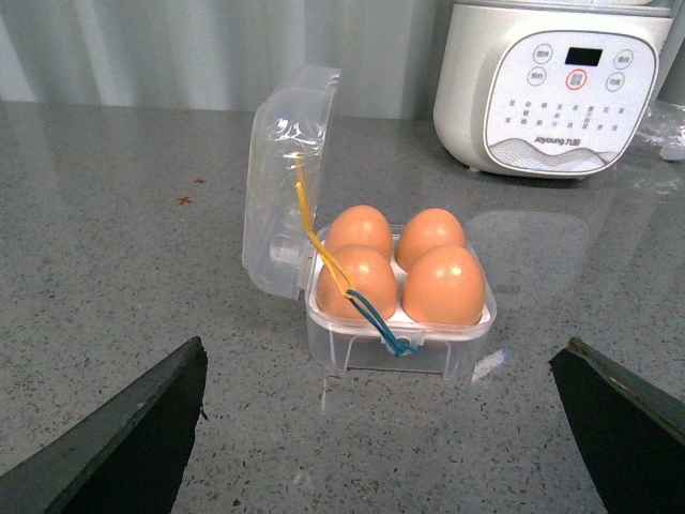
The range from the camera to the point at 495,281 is 0.313 metres.
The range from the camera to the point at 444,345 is 0.215 metres.
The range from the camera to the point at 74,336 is 0.243 metres.
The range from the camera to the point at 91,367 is 0.224 metres.
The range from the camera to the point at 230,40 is 0.636 metres.
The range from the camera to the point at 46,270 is 0.296 metres.
